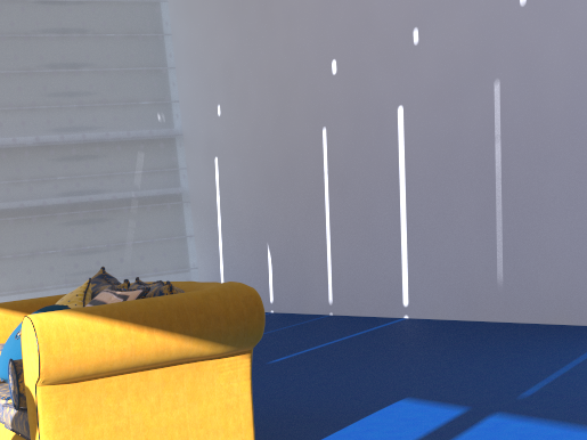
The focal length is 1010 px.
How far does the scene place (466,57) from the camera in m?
9.15

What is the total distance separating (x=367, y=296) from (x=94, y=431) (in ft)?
23.2

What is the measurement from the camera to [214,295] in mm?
4299

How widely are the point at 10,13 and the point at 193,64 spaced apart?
102 inches

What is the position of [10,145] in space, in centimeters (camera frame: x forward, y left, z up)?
(1383, 385, 102)

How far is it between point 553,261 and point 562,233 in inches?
10.8

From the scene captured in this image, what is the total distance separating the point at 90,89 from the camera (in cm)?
1440

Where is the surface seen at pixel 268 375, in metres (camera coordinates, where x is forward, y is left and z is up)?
(7.42, 0.18, -1.14)

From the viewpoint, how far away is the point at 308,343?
913cm

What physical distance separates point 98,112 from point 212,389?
10.6 m

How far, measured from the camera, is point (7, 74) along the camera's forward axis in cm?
1385

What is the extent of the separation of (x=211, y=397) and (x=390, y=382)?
7.70ft

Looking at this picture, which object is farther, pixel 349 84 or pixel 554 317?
pixel 349 84

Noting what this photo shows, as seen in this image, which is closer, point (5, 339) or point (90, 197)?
point (5, 339)

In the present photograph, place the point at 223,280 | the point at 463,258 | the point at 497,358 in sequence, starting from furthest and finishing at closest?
the point at 223,280
the point at 463,258
the point at 497,358

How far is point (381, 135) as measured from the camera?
10.5 meters

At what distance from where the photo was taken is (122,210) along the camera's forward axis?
572 inches

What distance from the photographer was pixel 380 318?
10.7m

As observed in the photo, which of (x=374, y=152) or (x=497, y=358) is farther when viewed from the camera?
(x=374, y=152)

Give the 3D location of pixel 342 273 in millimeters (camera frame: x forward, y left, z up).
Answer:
(11416, -554, -598)

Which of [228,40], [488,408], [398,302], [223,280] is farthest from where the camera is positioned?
[223,280]

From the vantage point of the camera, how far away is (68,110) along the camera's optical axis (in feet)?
46.7

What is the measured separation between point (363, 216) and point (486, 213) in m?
2.06
